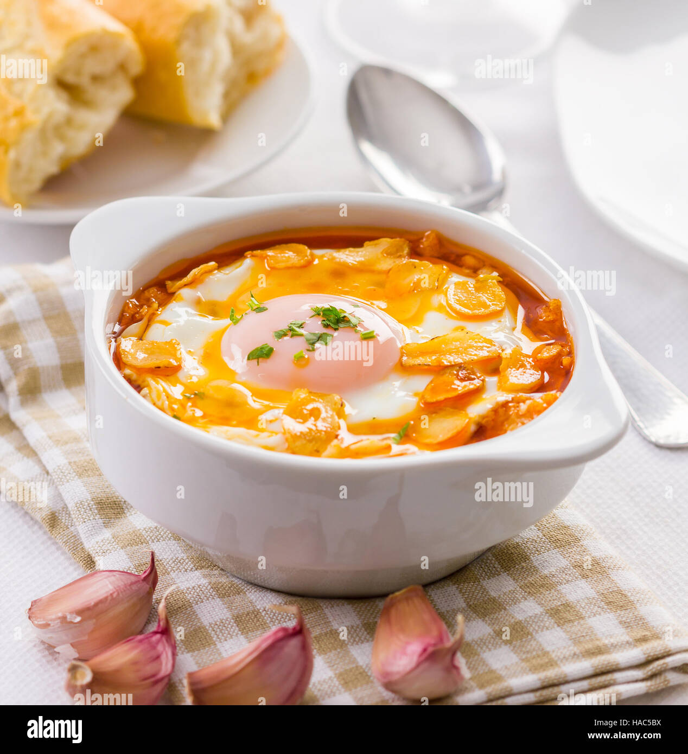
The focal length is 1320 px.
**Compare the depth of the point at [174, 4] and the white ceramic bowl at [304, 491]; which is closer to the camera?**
the white ceramic bowl at [304, 491]

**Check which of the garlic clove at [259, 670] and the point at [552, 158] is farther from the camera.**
the point at [552, 158]

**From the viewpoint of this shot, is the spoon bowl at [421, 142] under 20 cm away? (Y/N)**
N

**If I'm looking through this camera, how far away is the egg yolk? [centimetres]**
around 30.6 cm

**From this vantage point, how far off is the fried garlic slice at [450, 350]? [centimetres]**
around 31.1 cm

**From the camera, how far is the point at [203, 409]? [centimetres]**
around 29.8 cm

